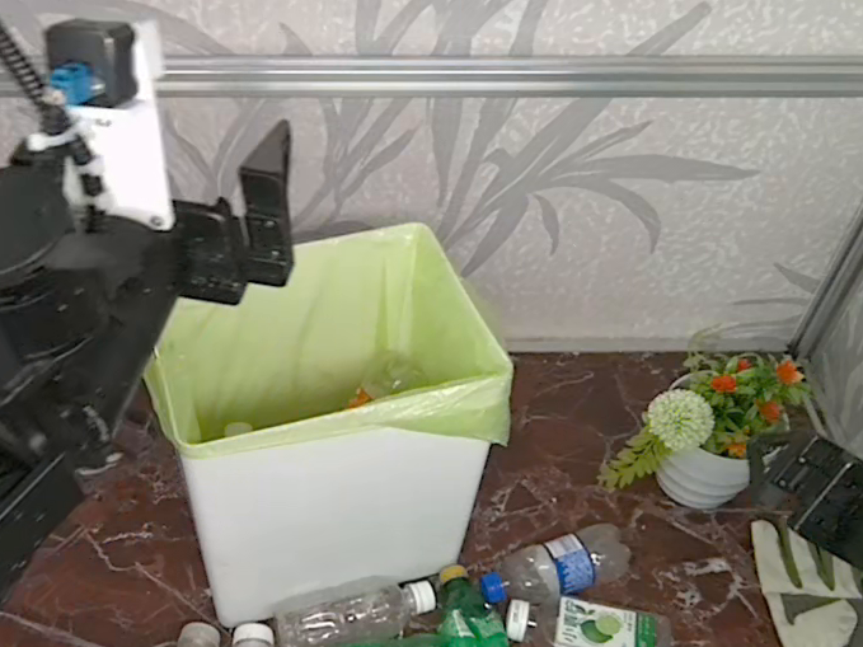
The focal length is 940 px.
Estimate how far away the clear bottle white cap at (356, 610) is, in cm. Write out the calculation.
True size: about 17.5 cm
Endpoints: (275, 634), (438, 585)
Size in the image = sqrt((438 - 275)^2 + (634 - 585)^2) = 170 px
Distance from the camera = focal length * true size / size in the image = 940 * 17.5 / 170 = 96.8 cm
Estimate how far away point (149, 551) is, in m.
1.045
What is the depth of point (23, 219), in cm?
34.6
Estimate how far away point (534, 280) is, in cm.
121.2
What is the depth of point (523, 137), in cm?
106.2
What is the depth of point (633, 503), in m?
1.086
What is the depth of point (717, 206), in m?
1.131
